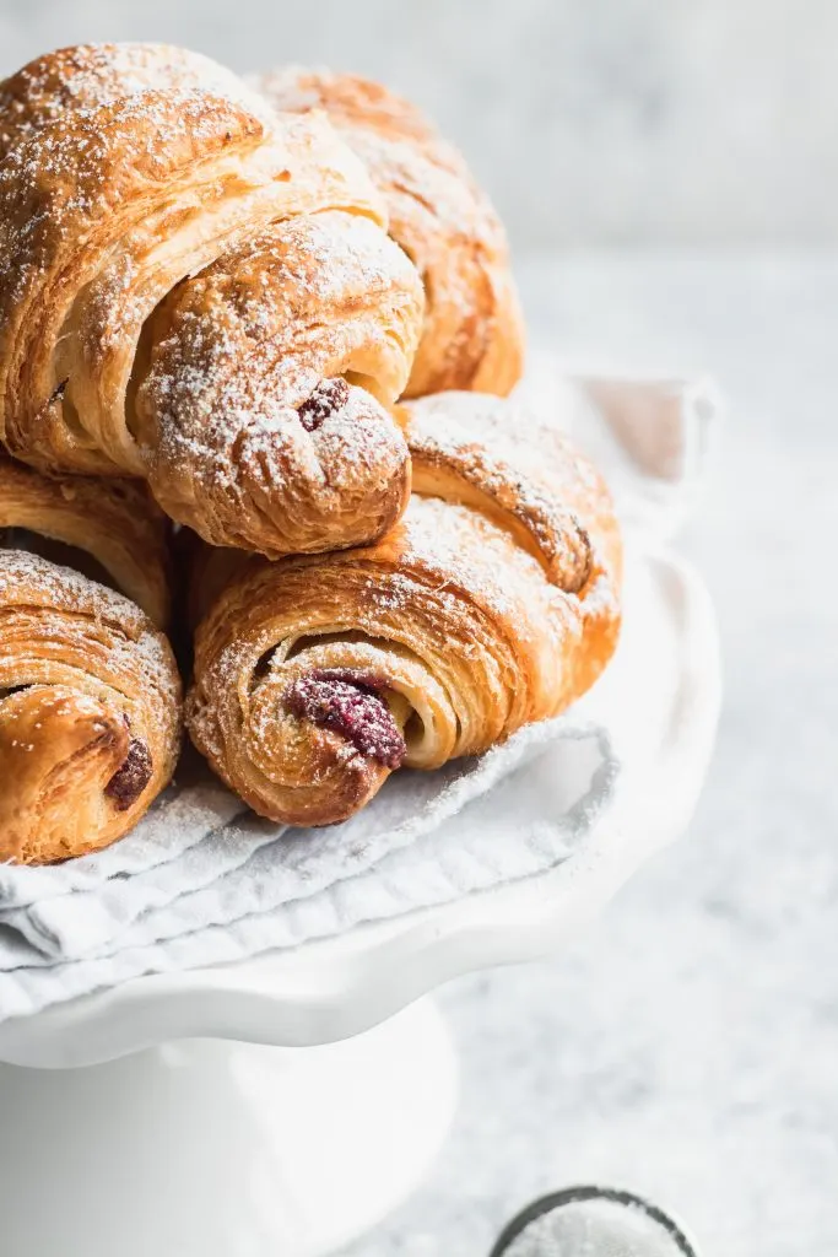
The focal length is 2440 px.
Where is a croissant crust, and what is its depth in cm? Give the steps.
Pixel: (414, 622)
Endpoints: (221, 773), (598, 479)
Size in the image = √((598 − 221)² + (773 − 479)²) = 478 px
Physical size ≈ 10.0 cm
Depth = focal length × physical size / size in the image = 2440 × 10.0 / 478 = 51.0 cm
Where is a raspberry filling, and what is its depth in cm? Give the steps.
Pixel: (350, 711)
Endpoints: (298, 676), (406, 750)
Size in the image = √((406 − 298)² + (750 − 676)²) = 131 px
Physical size ≈ 2.7 cm
Depth = focal length × physical size / size in the image = 2440 × 2.7 / 131 = 50.3 cm
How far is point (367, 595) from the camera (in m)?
0.506
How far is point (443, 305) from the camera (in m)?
0.589
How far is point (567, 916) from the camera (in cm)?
49.3
